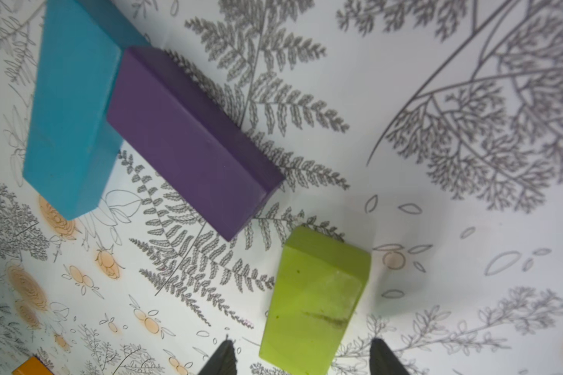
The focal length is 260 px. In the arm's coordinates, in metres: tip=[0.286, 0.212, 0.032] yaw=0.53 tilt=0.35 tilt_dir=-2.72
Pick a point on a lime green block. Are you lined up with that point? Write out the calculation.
Lime green block: at (315, 306)
Going straight down, the gripper lands at: (305, 339)
Gap right in the image ≈ 0.004 m
Gap up in the image ≈ 0.016 m
Image right, in the arm's axes = (cos(yaw), sin(yaw)) = (cos(0.53), sin(0.53)) = (0.863, 0.506)
Image up, in the arm's axes = (-sin(yaw), cos(yaw)) = (-0.506, 0.863)
Move = gap right * image right + gap up * image up = 0.004 * (0.863, 0.506) + 0.016 * (-0.506, 0.863) = (-0.005, 0.016) m
Goal = tip + move = (0.286, 0.212) + (-0.005, 0.016) = (0.281, 0.228) m
Length of the move = sqrt((-0.005)^2 + 0.016^2) = 0.017 m
Lined up (within 0.02 m)? 0.017 < 0.02, so yes
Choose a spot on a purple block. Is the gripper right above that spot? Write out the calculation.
Purple block: at (190, 142)
Going straight down, the gripper lands at: (305, 339)
Gap right in the image ≈ -0.039 m
Gap up in the image ≈ 0.069 m
Image right, in the arm's axes = (cos(yaw), sin(yaw)) = (cos(0.53), sin(0.53)) = (0.863, 0.506)
Image up, in the arm's axes = (-sin(yaw), cos(yaw)) = (-0.506, 0.863)
Move = gap right * image right + gap up * image up = -0.039 * (0.863, 0.506) + 0.069 * (-0.506, 0.863) = (-0.069, 0.040) m
Goal = tip + move = (0.286, 0.212) + (-0.069, 0.040) = (0.217, 0.252) m
Length of the move = sqrt((-0.069)^2 + 0.040^2) = 0.080 m
Lined up (within 0.02 m)? 0.080 >= 0.02, so no
